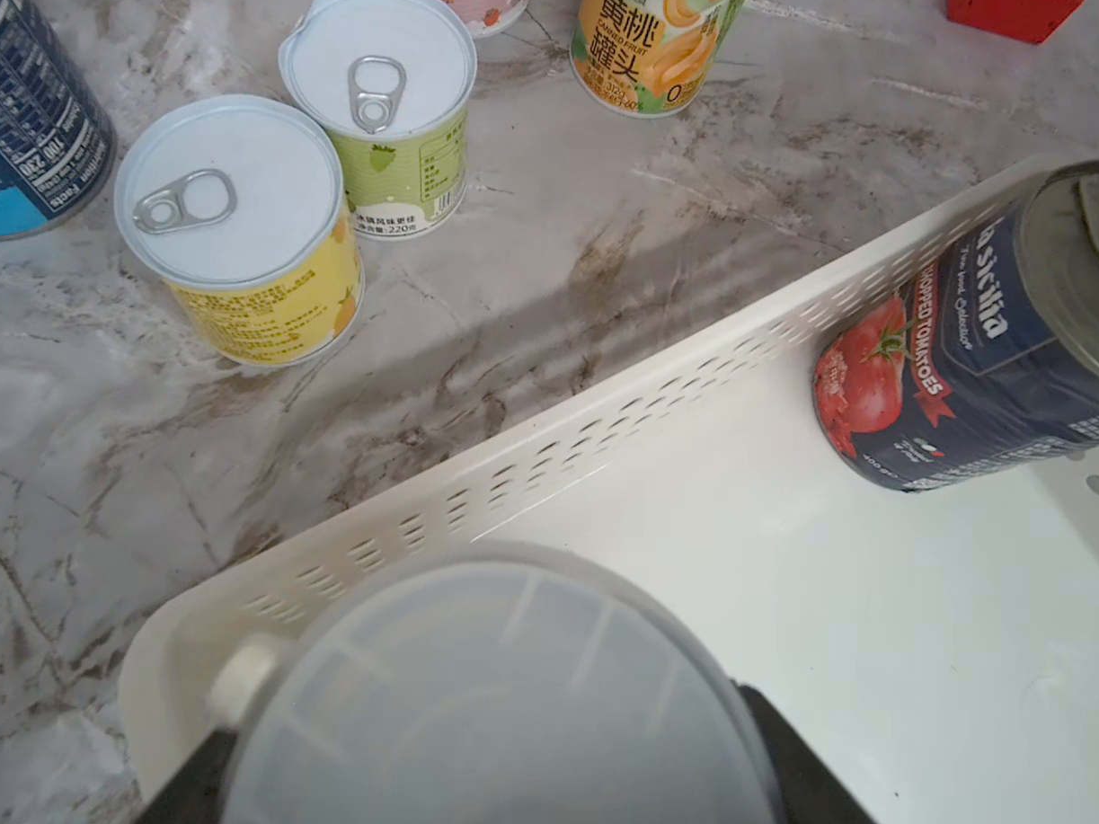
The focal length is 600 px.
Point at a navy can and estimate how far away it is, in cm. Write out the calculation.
Location: (1090, 322)
Endpoints: (1000, 212), (1075, 449)
Size in pixels = sqrt((1075 - 1000)^2 + (449 - 212)^2) = 249 px
True size ≈ 7.1 cm
Distance from the camera = focal length * true size / size in pixels = 600 * 7.1 / 249 = 17.1 cm
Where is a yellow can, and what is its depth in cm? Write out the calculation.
Location: (227, 202)
Endpoints: (172, 291), (337, 156)
Size in pixels = sqrt((337 - 172)^2 + (291 - 156)^2) = 213 px
True size ≈ 7.0 cm
Distance from the camera = focal length * true size / size in pixels = 600 * 7.0 / 213 = 19.7 cm
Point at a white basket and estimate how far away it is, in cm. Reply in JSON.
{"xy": [1078, 733], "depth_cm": 23.1}
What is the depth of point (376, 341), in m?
0.259
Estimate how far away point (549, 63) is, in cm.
32.2
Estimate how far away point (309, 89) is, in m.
0.226
